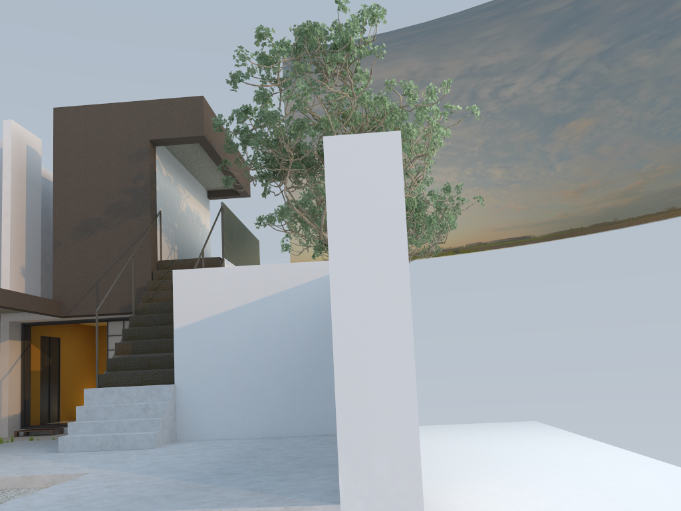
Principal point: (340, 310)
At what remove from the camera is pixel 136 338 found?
8.72 metres

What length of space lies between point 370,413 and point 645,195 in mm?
16954

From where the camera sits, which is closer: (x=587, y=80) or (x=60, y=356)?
(x=60, y=356)

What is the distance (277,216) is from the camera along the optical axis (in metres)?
11.3

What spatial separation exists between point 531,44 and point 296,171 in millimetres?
14289

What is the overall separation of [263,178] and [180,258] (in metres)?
2.89

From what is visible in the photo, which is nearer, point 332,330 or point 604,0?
point 332,330

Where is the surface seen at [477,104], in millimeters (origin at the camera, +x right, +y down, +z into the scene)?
(4856, -7288, 20759)

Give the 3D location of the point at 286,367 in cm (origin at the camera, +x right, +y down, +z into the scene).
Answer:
(-69, 73, 759)

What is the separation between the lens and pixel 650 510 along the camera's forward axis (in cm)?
591

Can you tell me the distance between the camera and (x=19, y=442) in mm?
8571

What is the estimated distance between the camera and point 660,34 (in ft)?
56.5

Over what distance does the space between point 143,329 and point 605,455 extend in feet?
24.8

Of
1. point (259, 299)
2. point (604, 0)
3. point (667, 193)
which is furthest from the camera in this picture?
point (604, 0)

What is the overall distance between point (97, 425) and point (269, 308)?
8.32ft

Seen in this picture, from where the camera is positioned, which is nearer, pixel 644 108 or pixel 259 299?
pixel 259 299

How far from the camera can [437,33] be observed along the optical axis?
21633 mm

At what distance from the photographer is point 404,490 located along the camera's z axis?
11.2 ft

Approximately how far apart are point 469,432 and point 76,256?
9315mm

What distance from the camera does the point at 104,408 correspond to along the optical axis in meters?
7.33

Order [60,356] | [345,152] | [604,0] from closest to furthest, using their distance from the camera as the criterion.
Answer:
[345,152] < [60,356] < [604,0]

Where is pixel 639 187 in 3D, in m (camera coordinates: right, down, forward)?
(8.92, -3.67, 17.52)

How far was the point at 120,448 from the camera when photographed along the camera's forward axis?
6.87 m
